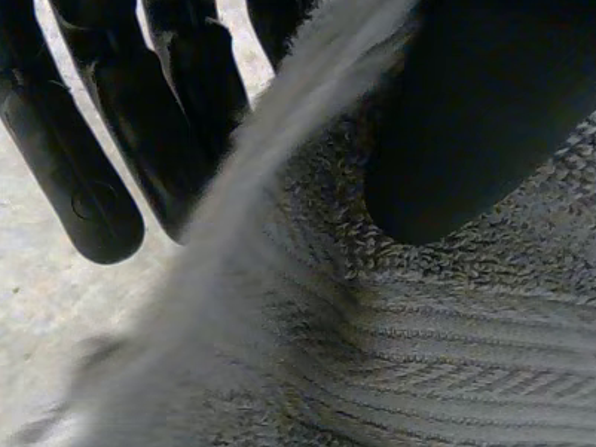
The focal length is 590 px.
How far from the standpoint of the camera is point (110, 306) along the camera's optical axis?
60.1 centimetres

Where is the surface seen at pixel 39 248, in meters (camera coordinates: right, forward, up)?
(-0.266, 0.584, -0.026)

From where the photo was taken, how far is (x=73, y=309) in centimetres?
58.6

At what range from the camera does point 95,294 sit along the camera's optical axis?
598 millimetres

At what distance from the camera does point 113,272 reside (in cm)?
61.0

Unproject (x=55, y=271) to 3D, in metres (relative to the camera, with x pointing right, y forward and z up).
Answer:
(-0.250, 0.587, -0.049)

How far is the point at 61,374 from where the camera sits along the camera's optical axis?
0.570 meters

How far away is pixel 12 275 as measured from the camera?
1.868 ft

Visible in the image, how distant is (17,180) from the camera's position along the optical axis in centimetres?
58.9

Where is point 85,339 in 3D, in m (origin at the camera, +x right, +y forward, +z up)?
(-0.219, 0.585, -0.120)

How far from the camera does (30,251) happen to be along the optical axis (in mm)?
580

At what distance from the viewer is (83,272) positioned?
0.597 metres
